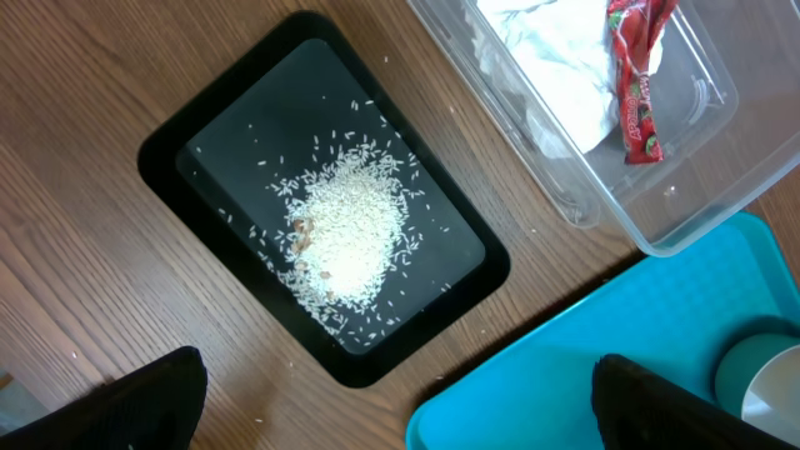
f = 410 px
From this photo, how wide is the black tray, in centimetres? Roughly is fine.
21
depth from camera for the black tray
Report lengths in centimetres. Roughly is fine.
34
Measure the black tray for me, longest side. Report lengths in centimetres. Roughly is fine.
30
